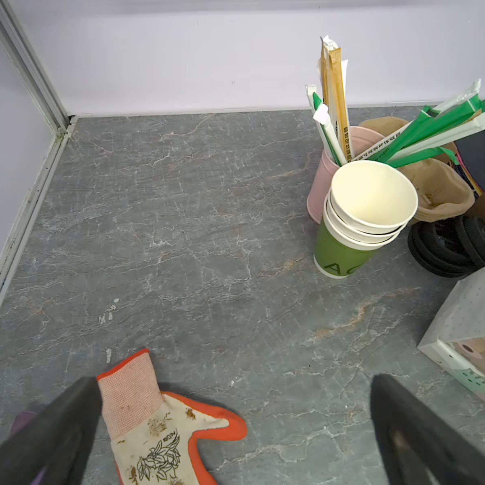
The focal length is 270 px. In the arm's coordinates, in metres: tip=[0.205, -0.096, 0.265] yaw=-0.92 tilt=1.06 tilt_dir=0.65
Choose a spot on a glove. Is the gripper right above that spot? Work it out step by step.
Glove: at (157, 423)
Where the gripper would land: (225, 421)
Error right in the image ≈ -0.073 m
Error up in the image ≈ -0.001 m
Image right, in the arm's axes = (cos(yaw), sin(yaw)) = (cos(-0.92), sin(-0.92)) = (0.606, -0.796)
Image up, in the arm's axes = (-sin(yaw), cos(yaw)) = (0.796, 0.606)
Move = error right × image right + error up × image up = -0.073 × (0.606, -0.796) + (-0.001) × (0.796, 0.606) = (-0.045, 0.058) m
New position = tip + move = (0.205, -0.096) + (-0.045, 0.058) = (0.160, -0.038) m
Distance to move = √((-0.045)² + 0.058²) = 0.073 m
Lined up (within 0.02 m)? 0.073 ≥ 0.02, so no
